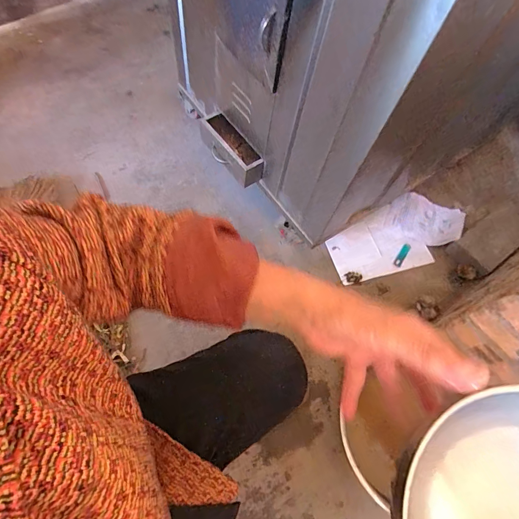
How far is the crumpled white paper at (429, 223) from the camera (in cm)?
99.2
